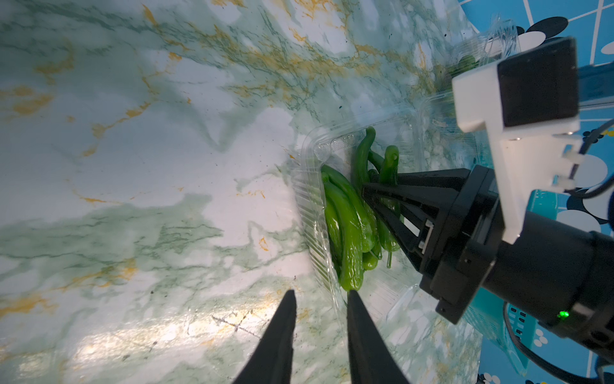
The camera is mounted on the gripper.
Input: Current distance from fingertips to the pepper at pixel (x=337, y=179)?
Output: 112 mm
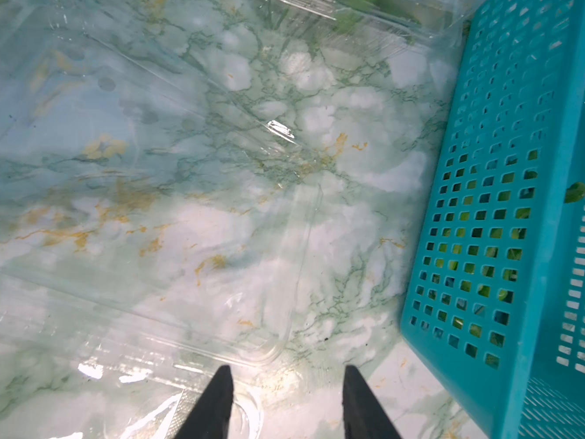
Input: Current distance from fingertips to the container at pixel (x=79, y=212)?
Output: 131 mm
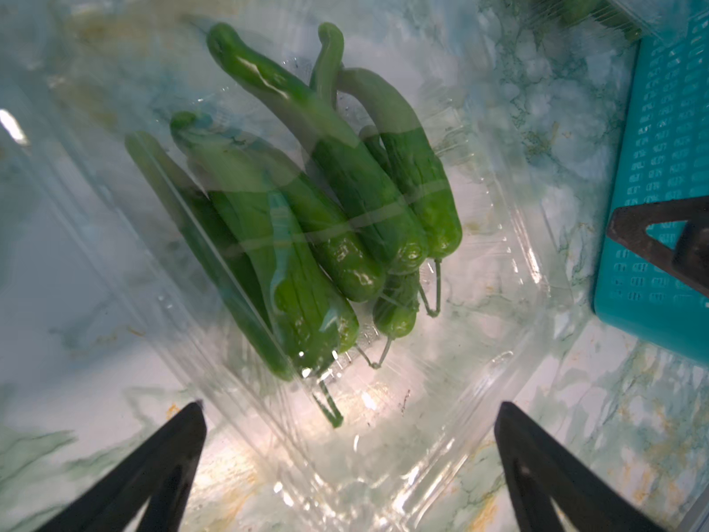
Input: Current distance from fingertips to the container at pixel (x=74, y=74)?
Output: 150 mm
